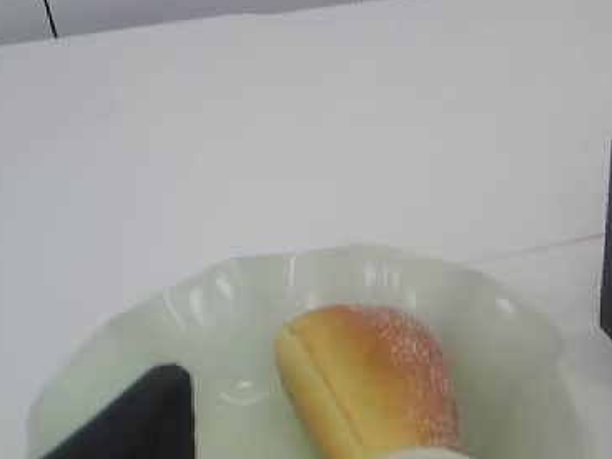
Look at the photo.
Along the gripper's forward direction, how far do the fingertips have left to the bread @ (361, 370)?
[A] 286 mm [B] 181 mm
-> [B] 181 mm
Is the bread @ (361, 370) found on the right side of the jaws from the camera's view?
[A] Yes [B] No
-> [B] No
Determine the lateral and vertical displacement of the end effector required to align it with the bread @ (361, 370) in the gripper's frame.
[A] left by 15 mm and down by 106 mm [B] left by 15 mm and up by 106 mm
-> [A] left by 15 mm and down by 106 mm
